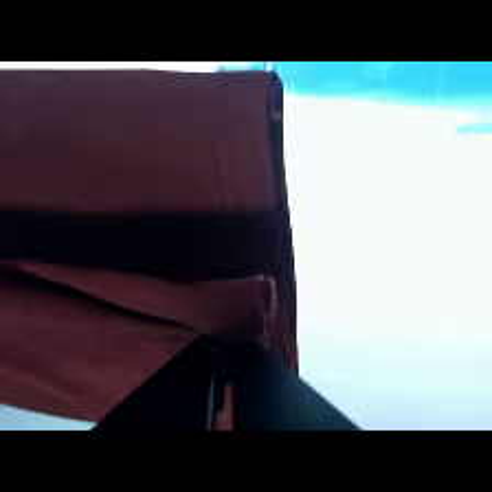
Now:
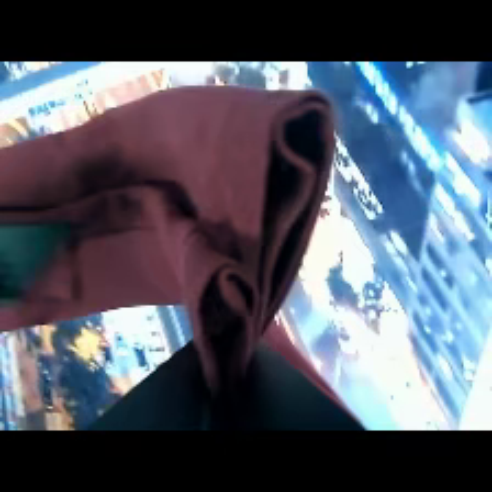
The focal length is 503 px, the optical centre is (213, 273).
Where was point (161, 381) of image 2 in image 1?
on the gripper
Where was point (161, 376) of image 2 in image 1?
on the gripper
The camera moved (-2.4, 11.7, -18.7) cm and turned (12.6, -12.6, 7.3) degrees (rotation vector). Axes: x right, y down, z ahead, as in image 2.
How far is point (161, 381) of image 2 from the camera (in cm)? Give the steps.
In image 1: it moves with the camera, so can't triangulate
Estimated depth ≈ 14.6 cm
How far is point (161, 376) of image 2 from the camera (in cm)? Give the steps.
In image 1: it moves with the camera, so can't triangulate
Estimated depth ≈ 14.9 cm
